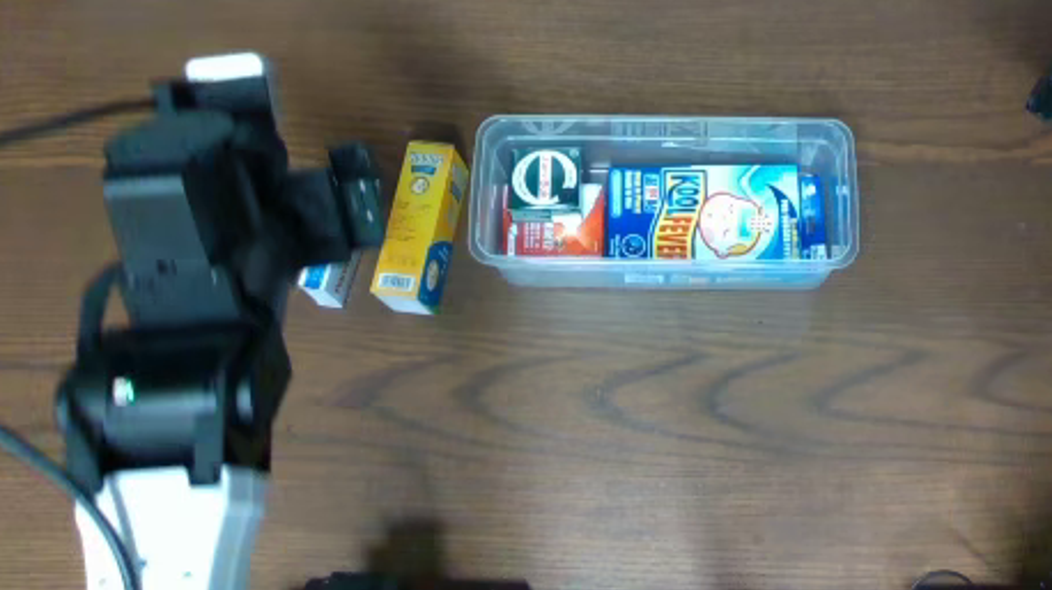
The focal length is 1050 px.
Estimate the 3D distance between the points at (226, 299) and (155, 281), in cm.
3.2
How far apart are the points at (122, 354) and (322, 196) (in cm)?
16.8
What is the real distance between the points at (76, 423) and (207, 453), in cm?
5.8
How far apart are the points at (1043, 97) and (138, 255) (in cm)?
53.3
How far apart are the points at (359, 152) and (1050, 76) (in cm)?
43.3
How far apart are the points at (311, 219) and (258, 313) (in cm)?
10.5
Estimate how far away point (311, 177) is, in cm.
59.4
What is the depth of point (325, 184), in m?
0.597
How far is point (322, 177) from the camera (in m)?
0.595
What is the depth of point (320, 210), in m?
0.605
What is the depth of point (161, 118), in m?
0.499
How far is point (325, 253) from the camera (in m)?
0.620
